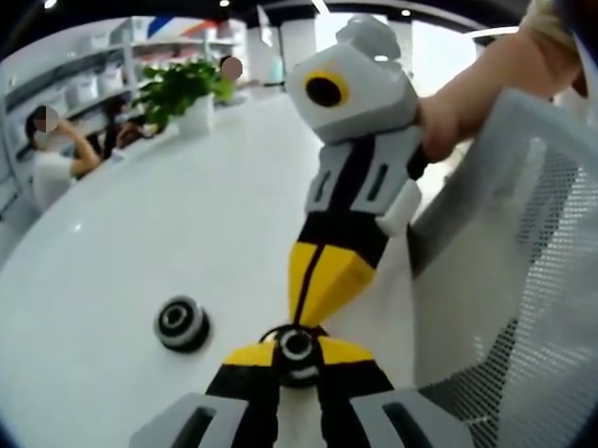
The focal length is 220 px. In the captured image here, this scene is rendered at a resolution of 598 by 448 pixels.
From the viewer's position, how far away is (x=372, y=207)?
10.9 cm

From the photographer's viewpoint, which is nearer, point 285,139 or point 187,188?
point 187,188

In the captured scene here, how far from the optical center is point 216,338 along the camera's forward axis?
13.9 centimetres

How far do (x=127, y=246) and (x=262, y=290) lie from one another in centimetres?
20.9

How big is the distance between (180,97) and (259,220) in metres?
0.593

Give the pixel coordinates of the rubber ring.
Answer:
(297, 370)

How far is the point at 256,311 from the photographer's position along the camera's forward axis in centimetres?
15.7

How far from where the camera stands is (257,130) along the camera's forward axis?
0.586 metres

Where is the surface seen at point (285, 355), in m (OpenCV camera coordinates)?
(-0.007, 0.075, 0.111)

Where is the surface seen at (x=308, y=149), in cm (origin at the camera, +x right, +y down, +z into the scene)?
(2.0, -14.3, 41.3)

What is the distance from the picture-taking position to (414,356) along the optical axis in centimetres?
11.9

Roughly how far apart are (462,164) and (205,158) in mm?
464

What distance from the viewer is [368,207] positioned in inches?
4.38

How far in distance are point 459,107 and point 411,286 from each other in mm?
164

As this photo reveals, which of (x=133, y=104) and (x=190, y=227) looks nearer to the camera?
(x=190, y=227)

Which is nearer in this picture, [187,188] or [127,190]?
[187,188]

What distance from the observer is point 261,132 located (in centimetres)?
56.1

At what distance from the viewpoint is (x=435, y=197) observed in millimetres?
192
